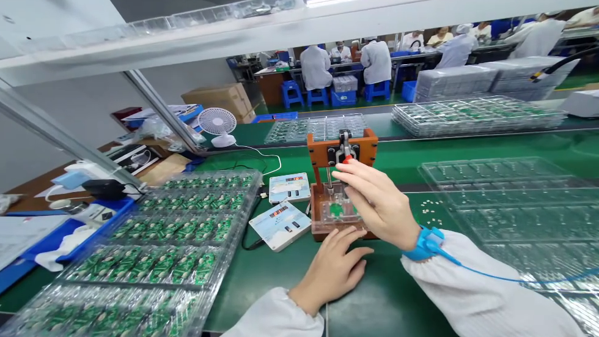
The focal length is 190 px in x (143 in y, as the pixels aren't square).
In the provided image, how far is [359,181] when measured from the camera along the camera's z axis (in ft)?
0.73

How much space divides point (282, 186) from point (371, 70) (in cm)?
351.6

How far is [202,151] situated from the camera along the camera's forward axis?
0.96 meters

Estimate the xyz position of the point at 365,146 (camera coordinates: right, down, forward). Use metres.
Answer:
(0.118, -0.053, 0.334)

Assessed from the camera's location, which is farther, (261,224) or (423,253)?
(261,224)

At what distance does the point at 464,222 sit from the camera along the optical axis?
0.42 meters

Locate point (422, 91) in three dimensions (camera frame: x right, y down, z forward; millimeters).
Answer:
(1269, -1049, 1871)

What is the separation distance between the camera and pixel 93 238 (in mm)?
519

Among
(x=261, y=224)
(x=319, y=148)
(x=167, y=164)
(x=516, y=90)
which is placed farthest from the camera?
(x=516, y=90)

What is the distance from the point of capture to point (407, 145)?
898 mm

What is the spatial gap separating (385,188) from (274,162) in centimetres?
57.9

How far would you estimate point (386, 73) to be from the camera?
2.95 m

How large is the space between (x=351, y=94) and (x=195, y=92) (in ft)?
8.57

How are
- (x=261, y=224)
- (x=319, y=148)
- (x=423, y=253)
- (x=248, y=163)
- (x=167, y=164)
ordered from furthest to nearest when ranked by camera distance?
1. (x=167, y=164)
2. (x=248, y=163)
3. (x=261, y=224)
4. (x=319, y=148)
5. (x=423, y=253)

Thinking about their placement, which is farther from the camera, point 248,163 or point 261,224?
point 248,163

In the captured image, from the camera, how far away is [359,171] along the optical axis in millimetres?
231

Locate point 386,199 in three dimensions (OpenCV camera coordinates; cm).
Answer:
(9.9, 4.7, 21.4)

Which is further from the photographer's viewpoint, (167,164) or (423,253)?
(167,164)

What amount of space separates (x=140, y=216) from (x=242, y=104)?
1968 millimetres

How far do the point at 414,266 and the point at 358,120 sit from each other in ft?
3.04

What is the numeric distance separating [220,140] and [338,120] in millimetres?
629

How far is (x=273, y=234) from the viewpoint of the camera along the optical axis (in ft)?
1.46

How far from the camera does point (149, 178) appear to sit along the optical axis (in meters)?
0.80
